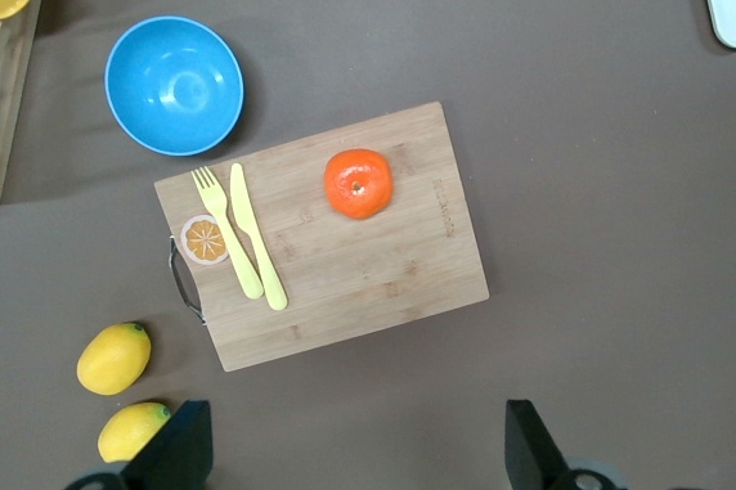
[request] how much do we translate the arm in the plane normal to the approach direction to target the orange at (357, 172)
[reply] 25 mm left and 82 mm up should do it.
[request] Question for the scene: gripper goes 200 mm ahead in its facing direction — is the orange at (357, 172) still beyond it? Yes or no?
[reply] yes
